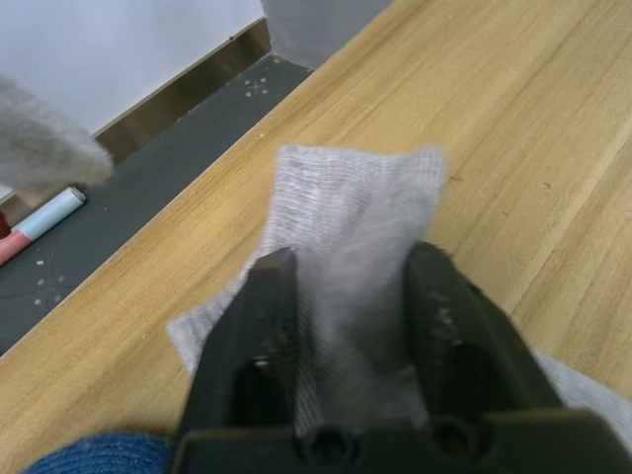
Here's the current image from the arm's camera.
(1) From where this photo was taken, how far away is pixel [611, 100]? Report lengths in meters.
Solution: ~0.141 m
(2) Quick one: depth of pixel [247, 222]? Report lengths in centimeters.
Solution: ~13.1 cm
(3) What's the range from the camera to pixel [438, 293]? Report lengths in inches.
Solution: ~3.0 in
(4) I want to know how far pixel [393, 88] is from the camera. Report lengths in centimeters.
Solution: ~15.3 cm
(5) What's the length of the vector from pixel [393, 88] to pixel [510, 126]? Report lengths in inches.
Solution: ~1.8 in
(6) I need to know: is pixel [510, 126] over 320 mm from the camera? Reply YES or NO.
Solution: NO
